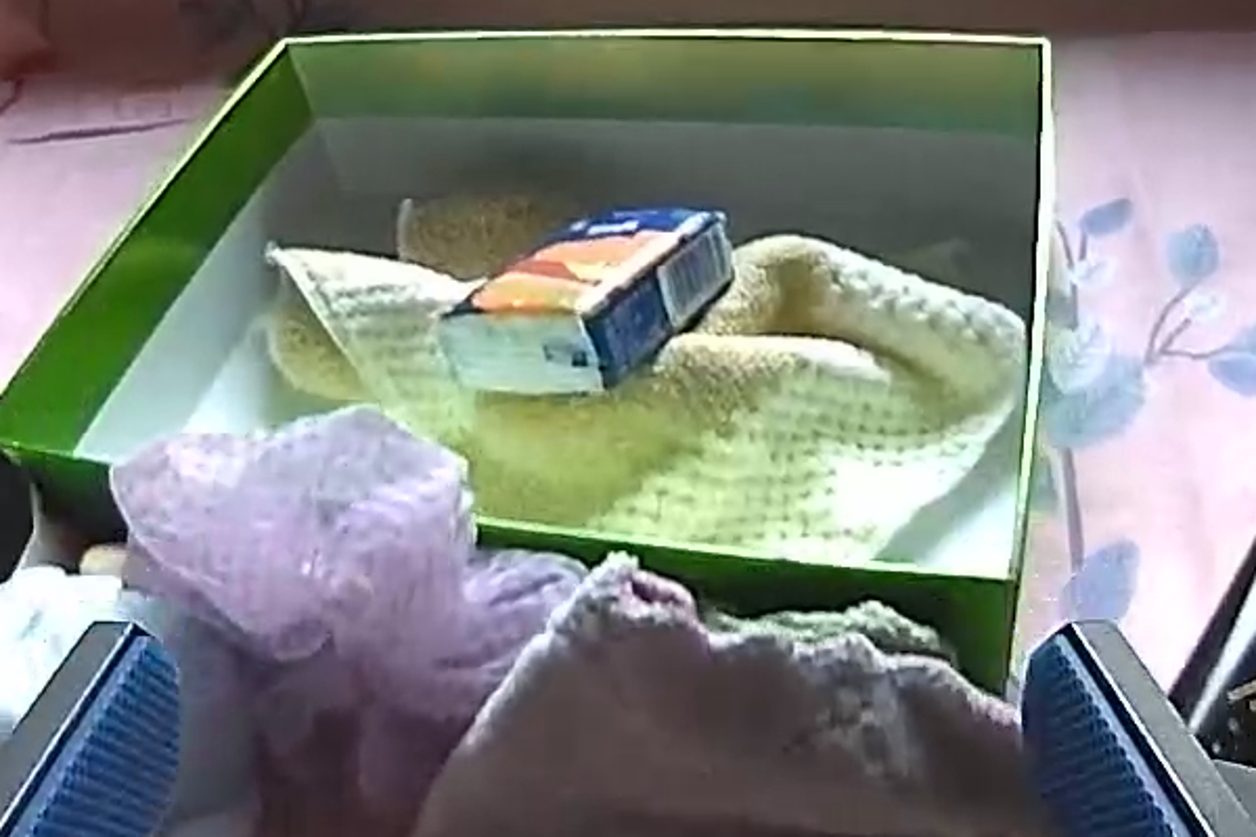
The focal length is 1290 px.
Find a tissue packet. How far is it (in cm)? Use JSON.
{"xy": [587, 308], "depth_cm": 32.6}
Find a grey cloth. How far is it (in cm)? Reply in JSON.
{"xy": [773, 792], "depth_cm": 21.7}
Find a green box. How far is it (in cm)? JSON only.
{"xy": [901, 149], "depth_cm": 41.1}
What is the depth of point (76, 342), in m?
0.36
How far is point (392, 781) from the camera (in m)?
0.26
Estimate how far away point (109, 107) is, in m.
0.59
